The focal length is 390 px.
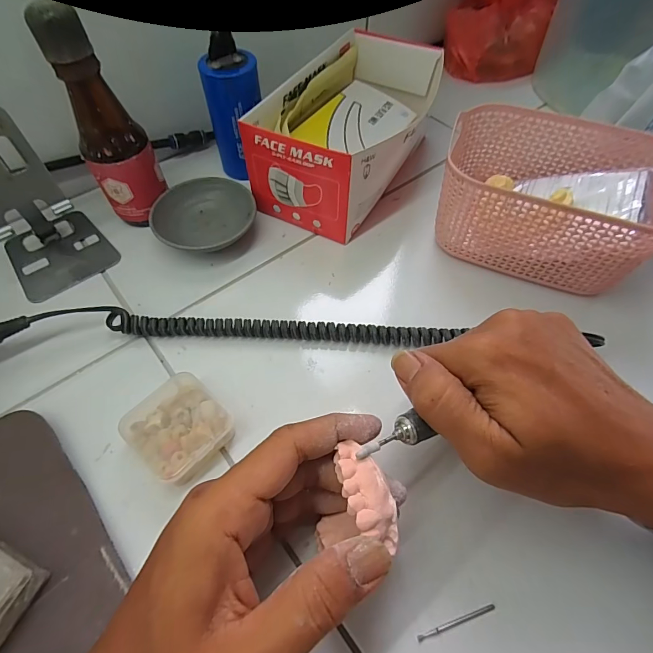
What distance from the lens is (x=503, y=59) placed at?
0.497 m

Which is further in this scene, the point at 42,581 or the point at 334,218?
the point at 334,218

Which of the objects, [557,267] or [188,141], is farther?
[188,141]

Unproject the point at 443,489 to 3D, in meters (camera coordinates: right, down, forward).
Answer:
(0.072, 0.100, 0.238)

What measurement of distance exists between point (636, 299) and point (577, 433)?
8.51 inches

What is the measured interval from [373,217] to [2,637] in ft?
1.246

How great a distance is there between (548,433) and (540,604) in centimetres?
11.6

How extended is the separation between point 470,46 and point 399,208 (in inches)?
11.19

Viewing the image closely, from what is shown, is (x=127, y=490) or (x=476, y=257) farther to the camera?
(x=476, y=257)

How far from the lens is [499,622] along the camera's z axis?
206 millimetres

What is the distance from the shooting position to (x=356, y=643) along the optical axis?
201mm

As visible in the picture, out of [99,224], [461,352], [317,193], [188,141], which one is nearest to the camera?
[461,352]

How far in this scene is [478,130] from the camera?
0.345 m

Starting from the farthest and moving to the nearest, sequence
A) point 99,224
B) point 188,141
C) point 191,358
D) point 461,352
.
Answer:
point 188,141 → point 99,224 → point 191,358 → point 461,352

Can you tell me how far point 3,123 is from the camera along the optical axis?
0.275 meters

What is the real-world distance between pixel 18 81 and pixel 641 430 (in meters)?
0.487

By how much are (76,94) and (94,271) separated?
0.439ft

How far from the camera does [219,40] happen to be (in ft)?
1.050

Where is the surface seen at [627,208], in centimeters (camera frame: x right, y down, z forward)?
(22.3, -8.7, 28.5)

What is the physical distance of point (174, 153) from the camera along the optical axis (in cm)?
42.0

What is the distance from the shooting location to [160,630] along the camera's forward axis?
139mm

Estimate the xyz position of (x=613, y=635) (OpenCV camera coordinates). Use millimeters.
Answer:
(153, 165, 205)

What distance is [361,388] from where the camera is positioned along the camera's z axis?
272mm
